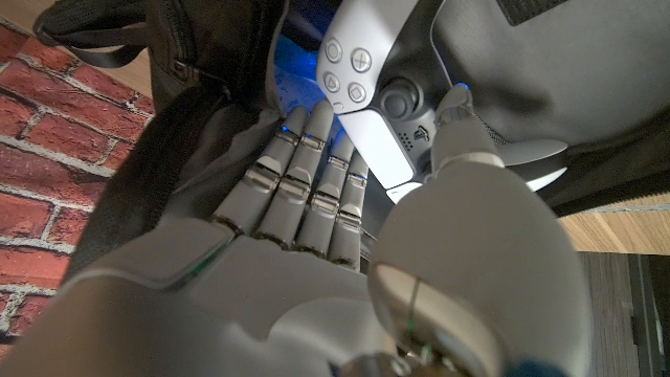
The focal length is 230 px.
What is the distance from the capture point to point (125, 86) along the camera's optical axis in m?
0.49

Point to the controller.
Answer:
[387,94]

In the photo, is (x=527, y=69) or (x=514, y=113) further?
(x=514, y=113)

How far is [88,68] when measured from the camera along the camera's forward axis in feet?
1.50

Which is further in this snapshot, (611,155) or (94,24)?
(94,24)

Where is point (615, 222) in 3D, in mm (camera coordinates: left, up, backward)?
(-470, -41, -396)

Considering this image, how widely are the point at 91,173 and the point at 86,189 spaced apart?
1.11 inches

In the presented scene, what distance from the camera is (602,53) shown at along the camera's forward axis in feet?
0.42

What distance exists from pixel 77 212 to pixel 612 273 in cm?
218.2

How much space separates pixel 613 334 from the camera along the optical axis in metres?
1.20

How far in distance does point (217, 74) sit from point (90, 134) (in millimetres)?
493

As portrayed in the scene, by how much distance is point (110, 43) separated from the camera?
27.8cm

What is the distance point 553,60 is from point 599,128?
6.4cm

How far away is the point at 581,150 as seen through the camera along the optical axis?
18.6 centimetres

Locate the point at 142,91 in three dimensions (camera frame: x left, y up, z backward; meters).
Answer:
(0.408, 0.202, -0.483)

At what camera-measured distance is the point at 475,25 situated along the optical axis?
0.495 ft

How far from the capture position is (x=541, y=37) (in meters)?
0.14

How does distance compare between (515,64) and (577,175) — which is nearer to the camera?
(515,64)
